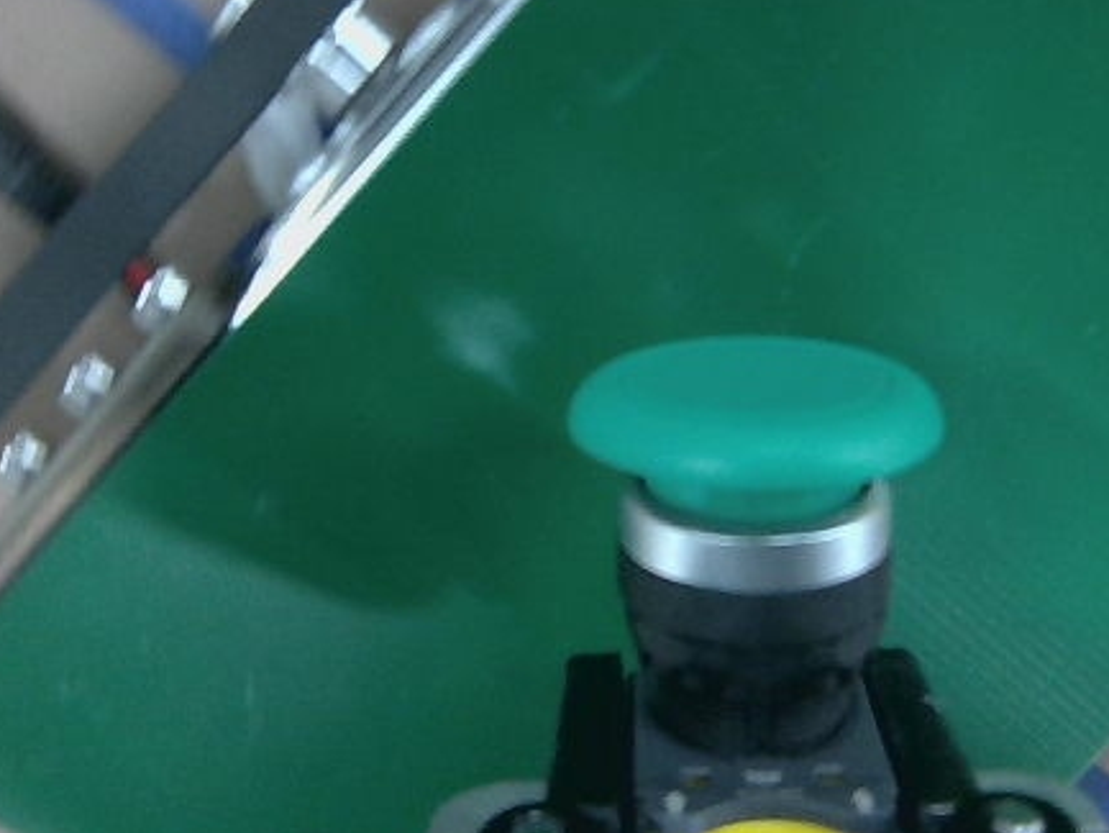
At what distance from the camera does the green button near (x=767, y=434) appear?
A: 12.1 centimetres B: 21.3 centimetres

A

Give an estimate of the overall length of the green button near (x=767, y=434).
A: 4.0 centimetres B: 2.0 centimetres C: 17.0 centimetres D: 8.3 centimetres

A

